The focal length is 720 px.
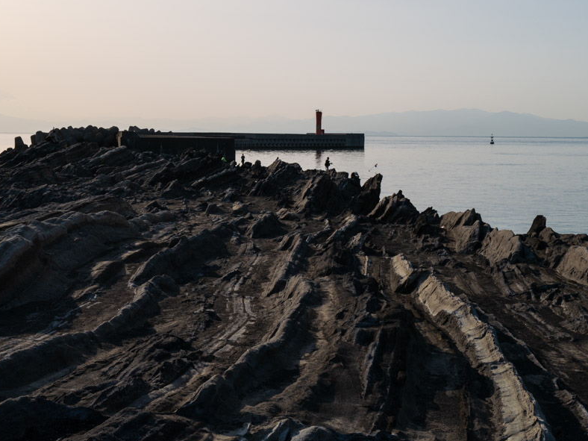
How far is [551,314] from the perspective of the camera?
13.2 metres

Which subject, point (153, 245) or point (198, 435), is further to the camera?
point (153, 245)

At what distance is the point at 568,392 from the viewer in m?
8.88

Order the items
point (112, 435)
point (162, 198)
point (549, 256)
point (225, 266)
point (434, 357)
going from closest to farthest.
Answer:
point (112, 435) < point (434, 357) < point (225, 266) < point (549, 256) < point (162, 198)

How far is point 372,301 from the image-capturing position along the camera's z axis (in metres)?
11.5

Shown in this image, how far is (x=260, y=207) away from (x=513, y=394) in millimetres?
16108

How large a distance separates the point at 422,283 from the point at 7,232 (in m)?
7.91

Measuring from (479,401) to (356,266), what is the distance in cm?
718

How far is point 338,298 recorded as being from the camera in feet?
40.8

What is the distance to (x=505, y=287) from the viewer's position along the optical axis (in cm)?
1508

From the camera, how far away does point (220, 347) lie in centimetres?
961

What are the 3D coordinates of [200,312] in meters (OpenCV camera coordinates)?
(-1.44, 1.37, 11.40)

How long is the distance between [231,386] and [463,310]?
496cm

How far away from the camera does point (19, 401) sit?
6.64 m

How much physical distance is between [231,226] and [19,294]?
307 inches

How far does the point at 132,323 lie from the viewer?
1060 centimetres

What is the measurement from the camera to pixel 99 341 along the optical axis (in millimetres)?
9589

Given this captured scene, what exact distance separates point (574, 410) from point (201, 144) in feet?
195

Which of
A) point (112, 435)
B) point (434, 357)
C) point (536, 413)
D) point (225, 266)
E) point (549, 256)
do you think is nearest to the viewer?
point (112, 435)

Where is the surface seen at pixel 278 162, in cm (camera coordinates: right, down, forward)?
(-66, -254, 3109)

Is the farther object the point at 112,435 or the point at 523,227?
the point at 523,227

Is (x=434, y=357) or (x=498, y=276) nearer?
(x=434, y=357)

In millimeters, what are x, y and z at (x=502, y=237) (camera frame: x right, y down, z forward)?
(5275, 392, 18607)
